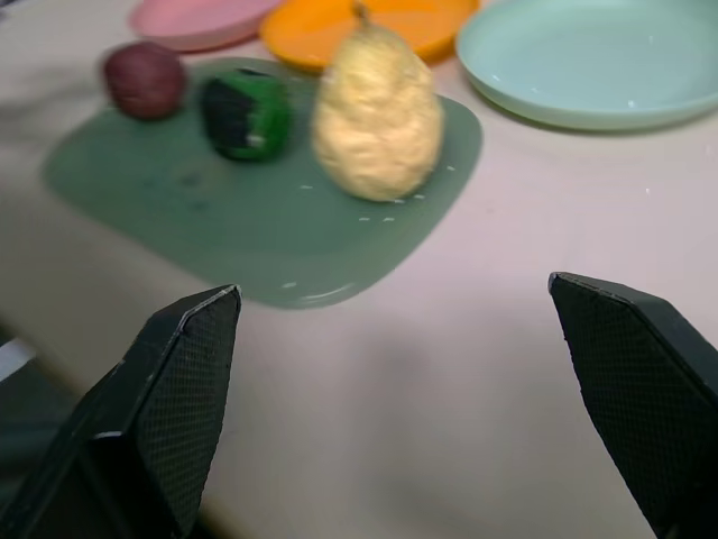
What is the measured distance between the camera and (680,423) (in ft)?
0.20

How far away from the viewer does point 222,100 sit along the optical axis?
0.27 metres

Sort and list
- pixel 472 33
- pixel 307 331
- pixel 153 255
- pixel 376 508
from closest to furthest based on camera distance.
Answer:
pixel 376 508 < pixel 307 331 < pixel 153 255 < pixel 472 33

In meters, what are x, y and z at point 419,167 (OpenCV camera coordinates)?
(0.034, -0.053, 0.233)

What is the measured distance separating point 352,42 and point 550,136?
132 millimetres

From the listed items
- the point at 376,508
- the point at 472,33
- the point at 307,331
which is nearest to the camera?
the point at 376,508

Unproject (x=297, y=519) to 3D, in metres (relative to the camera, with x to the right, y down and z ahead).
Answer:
(-0.020, 0.090, 0.158)

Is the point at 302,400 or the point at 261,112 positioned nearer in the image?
the point at 302,400

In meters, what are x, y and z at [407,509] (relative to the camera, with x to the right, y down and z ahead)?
(0.018, 0.082, 0.150)

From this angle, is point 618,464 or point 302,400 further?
point 302,400

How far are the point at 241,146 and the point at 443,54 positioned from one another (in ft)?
0.58

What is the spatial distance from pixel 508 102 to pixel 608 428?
9.73 inches

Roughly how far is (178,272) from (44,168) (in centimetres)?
18.6

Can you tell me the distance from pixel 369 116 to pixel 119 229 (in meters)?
0.18

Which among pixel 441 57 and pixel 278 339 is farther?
pixel 441 57

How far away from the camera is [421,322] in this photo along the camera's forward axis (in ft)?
0.65

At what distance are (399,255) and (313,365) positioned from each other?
7.1 cm

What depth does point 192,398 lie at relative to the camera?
0.07 metres

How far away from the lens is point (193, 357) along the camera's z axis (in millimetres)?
73

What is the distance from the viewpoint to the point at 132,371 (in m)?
0.06

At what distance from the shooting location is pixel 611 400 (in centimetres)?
7.8

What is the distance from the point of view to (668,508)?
65mm

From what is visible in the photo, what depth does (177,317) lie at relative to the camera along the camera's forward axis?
74mm
